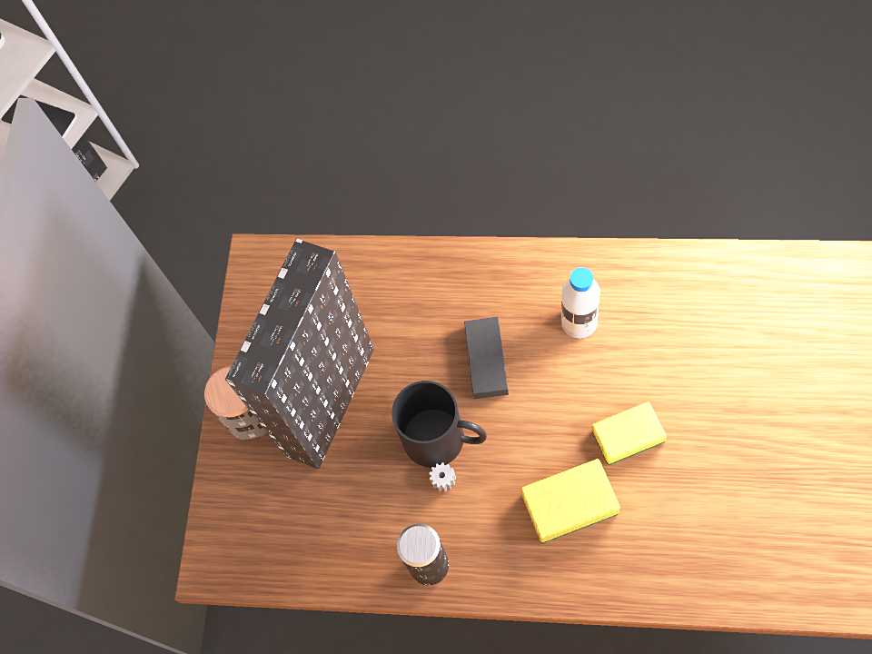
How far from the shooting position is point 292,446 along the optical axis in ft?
4.701

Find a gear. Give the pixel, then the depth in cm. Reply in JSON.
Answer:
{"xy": [438, 476], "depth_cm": 146.4}

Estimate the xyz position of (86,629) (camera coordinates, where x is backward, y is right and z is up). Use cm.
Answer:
(-212.4, -68.5, -59.3)

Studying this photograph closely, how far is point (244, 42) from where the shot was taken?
8.737 feet

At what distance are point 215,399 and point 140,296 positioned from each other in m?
0.384

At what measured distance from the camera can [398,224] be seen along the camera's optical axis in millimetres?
2416

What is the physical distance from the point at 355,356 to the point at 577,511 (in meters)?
0.367

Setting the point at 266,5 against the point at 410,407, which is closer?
the point at 410,407

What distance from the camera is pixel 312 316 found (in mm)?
1286

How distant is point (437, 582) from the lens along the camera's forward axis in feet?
4.660

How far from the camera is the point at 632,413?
146.9 cm

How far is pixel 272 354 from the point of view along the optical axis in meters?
1.243

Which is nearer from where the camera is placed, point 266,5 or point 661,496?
point 661,496

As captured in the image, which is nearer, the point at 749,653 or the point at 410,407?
the point at 410,407

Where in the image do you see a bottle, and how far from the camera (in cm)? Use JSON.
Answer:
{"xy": [579, 303], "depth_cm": 144.9}

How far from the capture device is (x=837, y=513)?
55.67 inches

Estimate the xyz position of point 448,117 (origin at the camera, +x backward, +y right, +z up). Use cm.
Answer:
(-251.7, 2.9, 48.7)

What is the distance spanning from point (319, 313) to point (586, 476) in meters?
0.421

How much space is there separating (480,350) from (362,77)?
1.251m
